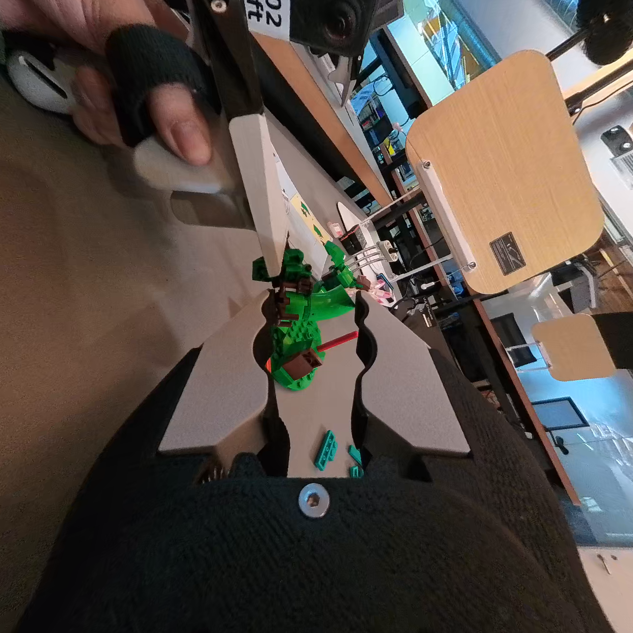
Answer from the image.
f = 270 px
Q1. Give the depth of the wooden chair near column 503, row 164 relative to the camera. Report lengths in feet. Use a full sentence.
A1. The wooden chair near column 503, row 164 is at a depth of 1.5 feet.

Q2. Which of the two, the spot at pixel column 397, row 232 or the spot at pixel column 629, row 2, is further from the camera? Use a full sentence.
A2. Given the spot at pixel column 397, row 232 and the spot at pixel column 629, row 2, the farther one from the lens is the spot at pixel column 397, row 232.

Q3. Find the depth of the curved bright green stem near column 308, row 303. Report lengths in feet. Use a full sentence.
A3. The estimated depth of the curved bright green stem near column 308, row 303 from the camera is 0.5 feet.

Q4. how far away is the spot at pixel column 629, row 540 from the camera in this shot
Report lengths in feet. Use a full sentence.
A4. Along the camera's viewing axis, the spot at pixel column 629, row 540 is 8.6 feet out.

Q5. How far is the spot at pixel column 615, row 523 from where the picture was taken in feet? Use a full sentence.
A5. In this image, the depth of the spot at pixel column 615, row 523 is roughly 8.9 feet.

